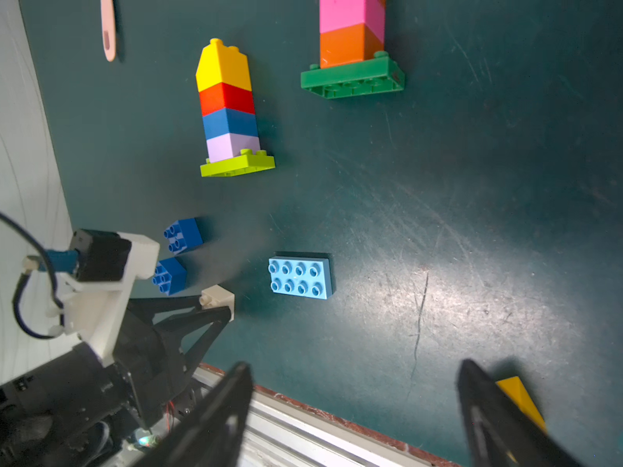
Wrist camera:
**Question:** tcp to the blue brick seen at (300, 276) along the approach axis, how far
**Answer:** 0.130m

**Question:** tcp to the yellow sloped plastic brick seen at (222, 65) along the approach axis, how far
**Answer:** 0.186m

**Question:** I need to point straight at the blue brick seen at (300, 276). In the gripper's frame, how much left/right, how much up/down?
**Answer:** left by 0.045m, down by 0.052m

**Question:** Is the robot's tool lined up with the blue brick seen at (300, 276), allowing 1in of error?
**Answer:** nope

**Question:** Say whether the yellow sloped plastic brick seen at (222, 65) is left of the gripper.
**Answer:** yep

